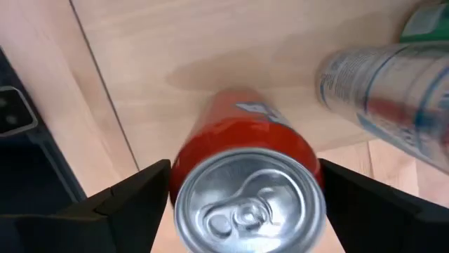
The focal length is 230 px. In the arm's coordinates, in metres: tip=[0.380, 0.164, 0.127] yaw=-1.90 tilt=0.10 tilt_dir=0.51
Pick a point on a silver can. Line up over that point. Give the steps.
Silver can: pixel (250, 206)
Where the gripper would land: (244, 166)
Offset right in the image ≈ 0.002 m
Offset up in the image ≈ -0.002 m
Image right, in the arm's axes = (cos(yaw), sin(yaw)) = (cos(-1.90), sin(-1.90)) = (-0.323, -0.946)
Image up, in the arm's axes = (-sin(yaw), cos(yaw)) = (0.946, -0.323)
Move = offset right × image right + offset up × image up = 0.002 × (-0.323, -0.946) + (-0.002) × (0.946, -0.323) = (-0.003, -0.001) m
Goal = tip + move = (0.380, 0.164) + (-0.003, -0.001) = (0.377, 0.163) m
Length of the move = √((-0.003)² + (-0.001)²) = 0.003 m
Lined up to begin with (within 0.02 m)? 0.003 < 0.02, so yes
